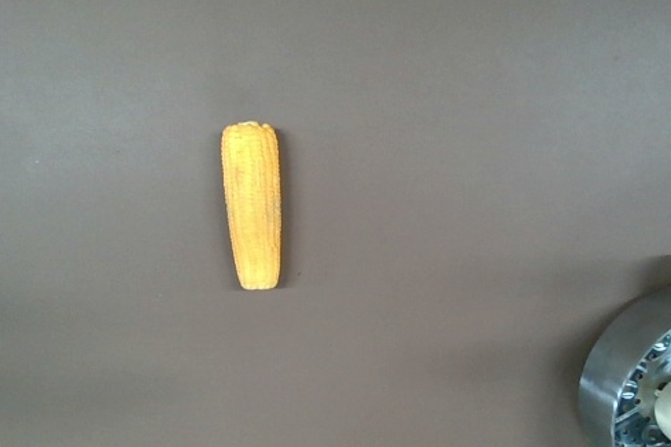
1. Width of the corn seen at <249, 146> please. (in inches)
Probably around 1.9 inches.
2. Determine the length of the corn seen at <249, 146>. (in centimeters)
Roughly 15.3 centimeters at its longest.
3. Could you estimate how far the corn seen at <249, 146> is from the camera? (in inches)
It's 18.5 inches away.
